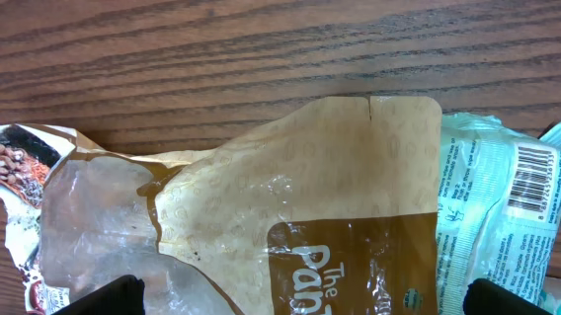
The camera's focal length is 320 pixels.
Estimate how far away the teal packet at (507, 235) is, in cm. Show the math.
Actual span ≈ 4.4 cm
Opposite edges: (436, 233), (555, 238)
Span in the image = √((555 - 436)² + (238 - 233)²) = 119 px
Depth = focal length · actual span / span in the image = 320 · 4.4 / 119 = 11.8 cm
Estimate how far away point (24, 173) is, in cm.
16.4
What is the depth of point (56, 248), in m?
0.155
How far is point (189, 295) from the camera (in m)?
0.132
